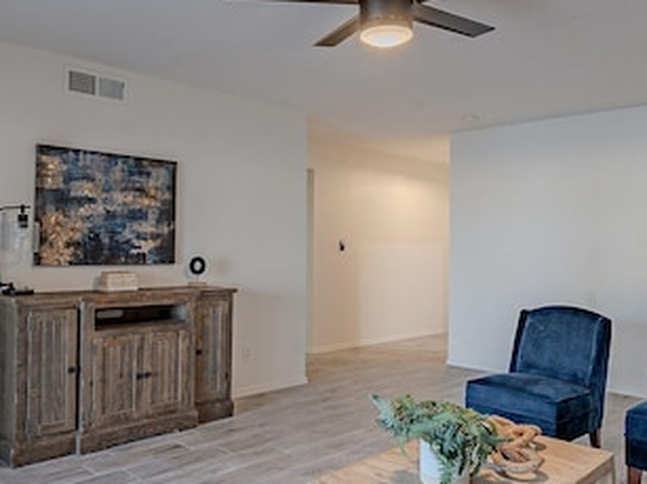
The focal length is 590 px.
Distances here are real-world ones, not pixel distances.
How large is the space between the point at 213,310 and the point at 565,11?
3.07m

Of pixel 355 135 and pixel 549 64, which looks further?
pixel 355 135

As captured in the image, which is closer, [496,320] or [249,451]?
[249,451]

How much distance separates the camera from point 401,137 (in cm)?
698

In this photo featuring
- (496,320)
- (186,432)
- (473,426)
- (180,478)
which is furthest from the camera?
(496,320)

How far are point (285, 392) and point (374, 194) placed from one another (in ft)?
11.7

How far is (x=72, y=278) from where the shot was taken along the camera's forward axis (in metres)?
4.06

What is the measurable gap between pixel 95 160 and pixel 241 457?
7.51 feet

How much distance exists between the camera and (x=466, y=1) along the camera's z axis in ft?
10.4

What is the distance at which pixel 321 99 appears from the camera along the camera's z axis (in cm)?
521

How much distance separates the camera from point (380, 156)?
26.7 feet

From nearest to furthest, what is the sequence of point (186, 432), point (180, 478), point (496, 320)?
point (180, 478) < point (186, 432) < point (496, 320)

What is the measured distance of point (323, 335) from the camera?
7465 millimetres

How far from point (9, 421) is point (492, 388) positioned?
3009mm

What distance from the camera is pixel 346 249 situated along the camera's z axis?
7.75 meters

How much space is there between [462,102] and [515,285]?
2089 mm

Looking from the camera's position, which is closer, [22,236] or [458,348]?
[22,236]

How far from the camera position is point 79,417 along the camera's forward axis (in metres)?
3.66

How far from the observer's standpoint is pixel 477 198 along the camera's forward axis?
6603 millimetres

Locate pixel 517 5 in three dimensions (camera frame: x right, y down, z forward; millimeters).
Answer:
(1021, -1261, 3230)

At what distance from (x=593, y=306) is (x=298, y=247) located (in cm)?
286

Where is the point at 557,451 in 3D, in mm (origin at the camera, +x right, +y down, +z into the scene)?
(944, 855, 2477)

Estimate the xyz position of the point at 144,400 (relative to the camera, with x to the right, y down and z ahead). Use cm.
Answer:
(-123, 109, 397)
